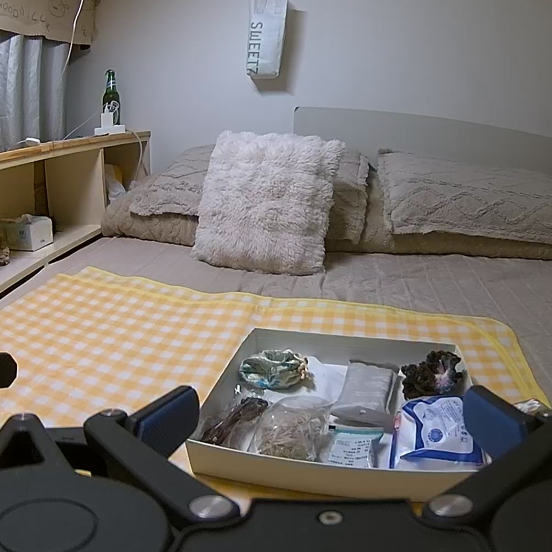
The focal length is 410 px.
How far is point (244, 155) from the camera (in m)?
1.008
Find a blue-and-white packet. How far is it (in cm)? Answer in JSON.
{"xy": [435, 430], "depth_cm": 41.5}
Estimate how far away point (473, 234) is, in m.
1.114
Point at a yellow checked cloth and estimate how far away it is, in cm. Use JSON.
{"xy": [116, 323], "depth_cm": 69.0}
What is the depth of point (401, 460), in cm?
38.4
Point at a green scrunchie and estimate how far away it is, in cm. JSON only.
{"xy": [273, 369], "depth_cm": 53.3}
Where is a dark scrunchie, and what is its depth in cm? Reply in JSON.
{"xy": [432, 371], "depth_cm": 52.8}
